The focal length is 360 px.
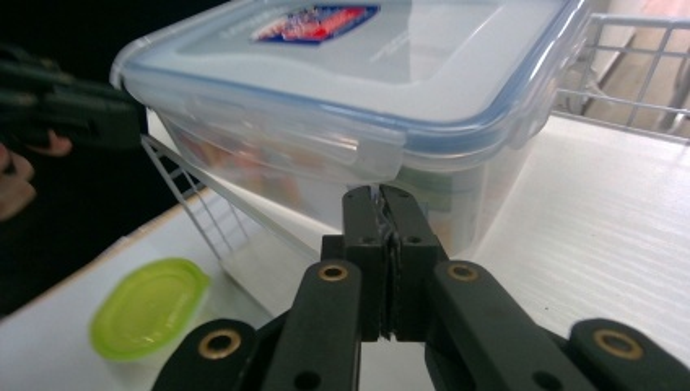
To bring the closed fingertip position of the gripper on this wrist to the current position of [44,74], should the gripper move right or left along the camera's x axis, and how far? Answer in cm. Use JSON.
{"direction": "left", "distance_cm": 19.0}

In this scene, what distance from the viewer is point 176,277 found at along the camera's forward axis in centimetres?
34.7

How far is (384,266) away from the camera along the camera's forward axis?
0.08m

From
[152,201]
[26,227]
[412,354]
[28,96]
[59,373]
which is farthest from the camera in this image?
[152,201]

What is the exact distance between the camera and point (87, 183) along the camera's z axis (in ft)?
3.57

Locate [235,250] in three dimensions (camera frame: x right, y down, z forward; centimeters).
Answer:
(-13.0, 6.5, 42.0)

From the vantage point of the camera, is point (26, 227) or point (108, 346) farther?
point (26, 227)

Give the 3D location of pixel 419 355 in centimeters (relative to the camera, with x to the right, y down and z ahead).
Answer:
(6.2, 13.4, 29.5)

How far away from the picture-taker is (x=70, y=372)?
1.176ft

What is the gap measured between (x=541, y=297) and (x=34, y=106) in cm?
40.1

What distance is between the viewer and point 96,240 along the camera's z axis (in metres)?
1.16

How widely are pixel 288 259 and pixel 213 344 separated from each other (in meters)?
0.35

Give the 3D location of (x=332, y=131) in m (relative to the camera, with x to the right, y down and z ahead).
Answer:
(-0.004, -0.021, 0.115)

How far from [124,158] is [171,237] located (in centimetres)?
83.3

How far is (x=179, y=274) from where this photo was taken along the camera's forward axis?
34.9cm

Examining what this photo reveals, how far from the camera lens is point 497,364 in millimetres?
49

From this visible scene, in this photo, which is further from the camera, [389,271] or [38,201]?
[38,201]

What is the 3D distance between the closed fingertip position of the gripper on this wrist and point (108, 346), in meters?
0.31

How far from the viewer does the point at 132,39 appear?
1.03 metres

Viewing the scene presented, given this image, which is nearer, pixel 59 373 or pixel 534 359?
pixel 534 359

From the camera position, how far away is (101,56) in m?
1.00

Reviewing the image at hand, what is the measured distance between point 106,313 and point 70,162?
949 mm

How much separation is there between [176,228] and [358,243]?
47.3cm

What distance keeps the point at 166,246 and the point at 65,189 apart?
849 mm

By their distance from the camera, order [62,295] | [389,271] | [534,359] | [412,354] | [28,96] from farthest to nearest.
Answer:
[62,295], [412,354], [28,96], [389,271], [534,359]

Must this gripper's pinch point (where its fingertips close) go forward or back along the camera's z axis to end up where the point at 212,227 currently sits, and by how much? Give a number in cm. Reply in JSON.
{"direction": "forward", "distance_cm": 36.5}

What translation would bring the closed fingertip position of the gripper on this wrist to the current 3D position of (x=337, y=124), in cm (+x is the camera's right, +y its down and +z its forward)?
(-1.1, -2.9, 0.0)
